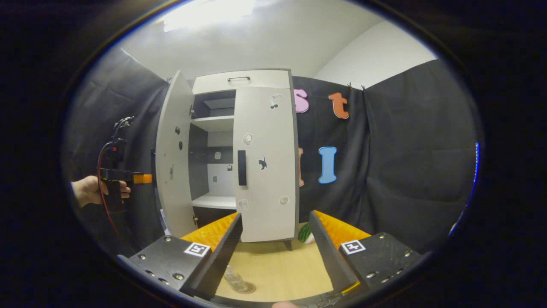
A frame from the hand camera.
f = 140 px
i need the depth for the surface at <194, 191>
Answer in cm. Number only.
58.7
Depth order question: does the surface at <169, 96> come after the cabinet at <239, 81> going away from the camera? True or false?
False.
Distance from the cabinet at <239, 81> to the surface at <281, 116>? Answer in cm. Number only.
30.2
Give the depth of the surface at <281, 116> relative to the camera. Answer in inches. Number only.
22.7
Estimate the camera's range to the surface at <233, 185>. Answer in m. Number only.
0.840
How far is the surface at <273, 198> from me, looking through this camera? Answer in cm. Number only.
56.5
